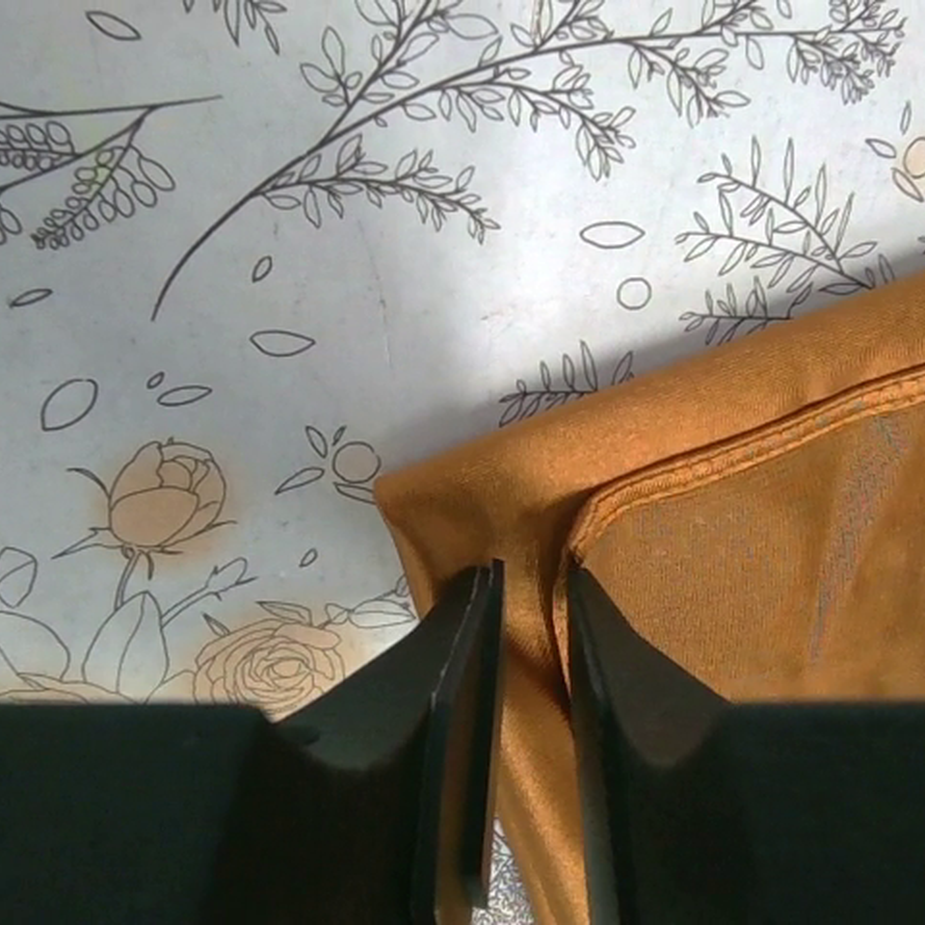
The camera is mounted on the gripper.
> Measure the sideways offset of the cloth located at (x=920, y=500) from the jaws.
About 8.8 centimeters right.
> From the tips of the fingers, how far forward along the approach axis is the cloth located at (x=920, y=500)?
Approx. 3.4 centimeters.
